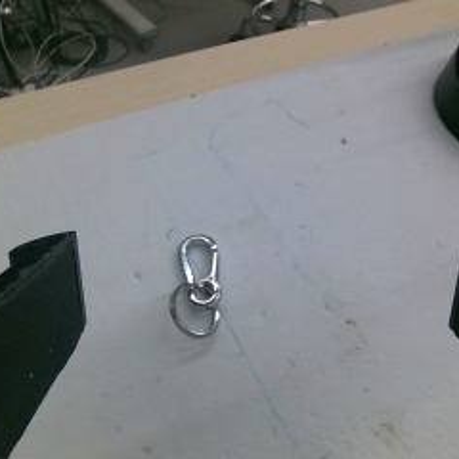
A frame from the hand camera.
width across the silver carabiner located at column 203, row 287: 2 cm
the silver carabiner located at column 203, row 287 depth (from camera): 24 cm
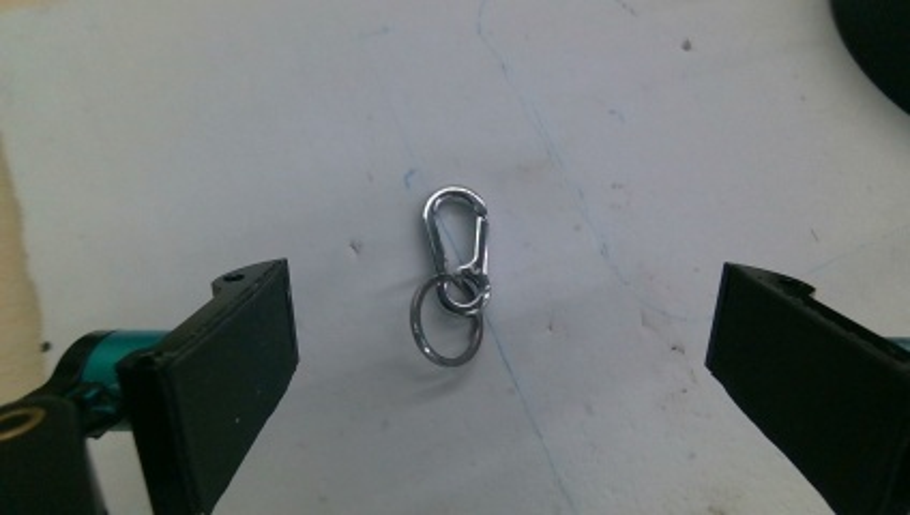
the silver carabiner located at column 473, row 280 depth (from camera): 17 cm
